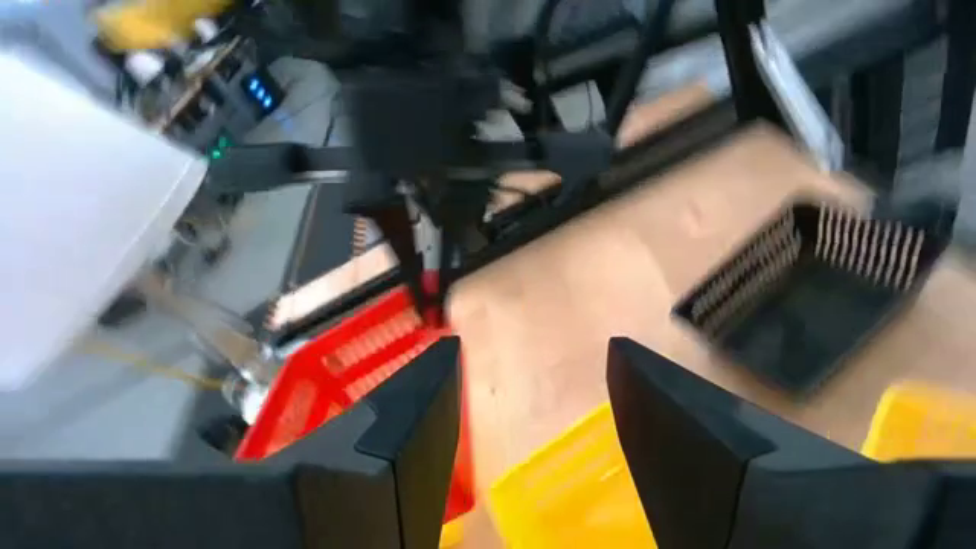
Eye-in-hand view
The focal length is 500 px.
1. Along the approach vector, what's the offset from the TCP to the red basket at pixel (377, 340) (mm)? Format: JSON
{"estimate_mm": 198}
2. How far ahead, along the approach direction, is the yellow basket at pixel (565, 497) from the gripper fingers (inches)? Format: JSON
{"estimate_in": 8.0}
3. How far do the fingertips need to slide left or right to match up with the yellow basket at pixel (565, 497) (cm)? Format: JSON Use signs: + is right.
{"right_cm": 4.5}
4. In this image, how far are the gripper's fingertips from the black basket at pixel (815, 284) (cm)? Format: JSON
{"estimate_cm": 38.5}
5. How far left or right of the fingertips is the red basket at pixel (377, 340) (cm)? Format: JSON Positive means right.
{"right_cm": -8.7}
